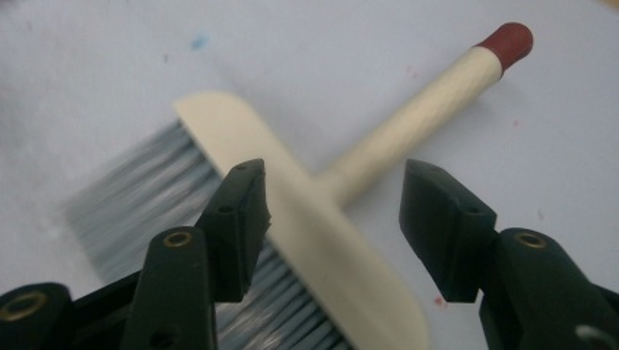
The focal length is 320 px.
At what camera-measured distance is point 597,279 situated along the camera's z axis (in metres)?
0.169

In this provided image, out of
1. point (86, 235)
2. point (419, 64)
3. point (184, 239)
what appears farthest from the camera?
point (419, 64)

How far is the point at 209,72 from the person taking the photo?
0.190 meters

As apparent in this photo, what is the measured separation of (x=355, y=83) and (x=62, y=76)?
0.170 metres

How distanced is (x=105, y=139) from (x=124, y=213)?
0.143 feet

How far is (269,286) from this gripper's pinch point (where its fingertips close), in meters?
0.049

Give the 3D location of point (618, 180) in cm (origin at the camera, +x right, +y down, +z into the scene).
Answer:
(19.2, 0.3, 19.6)

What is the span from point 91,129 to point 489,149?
227mm

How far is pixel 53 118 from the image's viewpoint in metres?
0.166

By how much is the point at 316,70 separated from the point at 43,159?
155 mm

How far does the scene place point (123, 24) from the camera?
0.197 metres

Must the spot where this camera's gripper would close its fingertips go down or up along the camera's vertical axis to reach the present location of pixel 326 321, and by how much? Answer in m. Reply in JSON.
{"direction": "down", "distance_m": 0.051}

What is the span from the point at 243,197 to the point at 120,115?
0.132 metres

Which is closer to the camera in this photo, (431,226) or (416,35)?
(431,226)

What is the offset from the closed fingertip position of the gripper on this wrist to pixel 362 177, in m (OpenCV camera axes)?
(0.019, -0.005, 0.053)

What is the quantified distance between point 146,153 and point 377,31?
169 mm

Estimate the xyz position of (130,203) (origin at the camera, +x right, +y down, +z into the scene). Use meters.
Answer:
(-0.087, 0.014, 0.154)

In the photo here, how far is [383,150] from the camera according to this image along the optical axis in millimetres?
170

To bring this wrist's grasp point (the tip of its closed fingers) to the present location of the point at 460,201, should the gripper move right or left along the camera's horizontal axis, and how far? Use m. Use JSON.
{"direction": "right", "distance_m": 0.028}

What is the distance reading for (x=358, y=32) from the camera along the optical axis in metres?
0.219

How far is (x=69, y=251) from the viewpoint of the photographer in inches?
5.61

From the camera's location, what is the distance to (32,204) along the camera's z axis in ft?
0.486

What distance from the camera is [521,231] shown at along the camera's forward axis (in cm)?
7.1

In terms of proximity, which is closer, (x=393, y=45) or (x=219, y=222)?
(x=219, y=222)

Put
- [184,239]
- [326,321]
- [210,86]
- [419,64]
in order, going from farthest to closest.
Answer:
[419,64] → [210,86] → [326,321] → [184,239]

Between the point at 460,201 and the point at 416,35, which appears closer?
the point at 460,201

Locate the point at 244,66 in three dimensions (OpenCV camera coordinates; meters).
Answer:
(-0.040, -0.067, 0.195)
